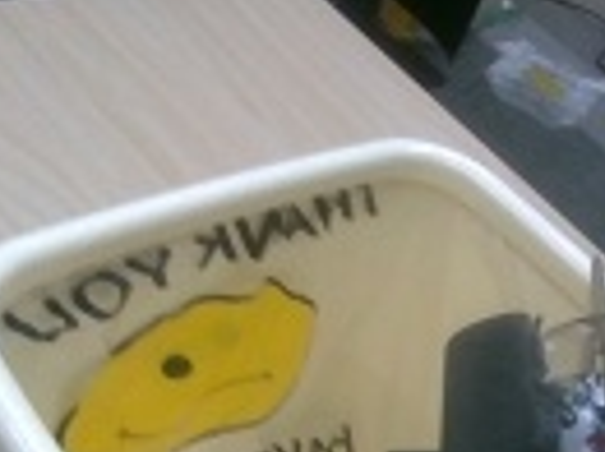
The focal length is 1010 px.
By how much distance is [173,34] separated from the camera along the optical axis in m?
0.572

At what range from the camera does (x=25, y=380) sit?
24.7cm

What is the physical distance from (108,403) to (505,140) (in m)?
1.532

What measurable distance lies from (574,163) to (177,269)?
5.158 ft

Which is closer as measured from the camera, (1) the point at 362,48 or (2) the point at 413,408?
(2) the point at 413,408

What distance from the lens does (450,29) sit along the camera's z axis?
159.6 centimetres

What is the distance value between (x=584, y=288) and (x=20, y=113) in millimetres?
313

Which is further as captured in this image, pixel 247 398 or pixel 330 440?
pixel 330 440

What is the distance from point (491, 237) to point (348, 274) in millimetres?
47

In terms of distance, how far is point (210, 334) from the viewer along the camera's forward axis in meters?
0.289

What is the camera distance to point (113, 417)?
285 millimetres

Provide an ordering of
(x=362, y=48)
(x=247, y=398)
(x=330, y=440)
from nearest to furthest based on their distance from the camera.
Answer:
(x=247, y=398) < (x=330, y=440) < (x=362, y=48)

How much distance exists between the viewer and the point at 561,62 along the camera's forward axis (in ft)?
6.548

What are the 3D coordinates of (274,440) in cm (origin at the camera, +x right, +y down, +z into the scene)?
(-0.8, 7.3, 33.9)

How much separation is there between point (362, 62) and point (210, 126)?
0.121 metres

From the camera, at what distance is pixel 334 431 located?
349mm

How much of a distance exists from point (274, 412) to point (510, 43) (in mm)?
1770

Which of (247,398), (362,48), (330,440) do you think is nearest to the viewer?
(247,398)

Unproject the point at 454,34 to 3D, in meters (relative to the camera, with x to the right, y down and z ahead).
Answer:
(0.243, -0.297, 1.585)

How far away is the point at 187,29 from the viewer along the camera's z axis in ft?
1.896

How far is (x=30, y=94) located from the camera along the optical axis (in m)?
0.508

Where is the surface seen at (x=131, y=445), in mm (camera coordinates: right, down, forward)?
(-48, 64, 300)
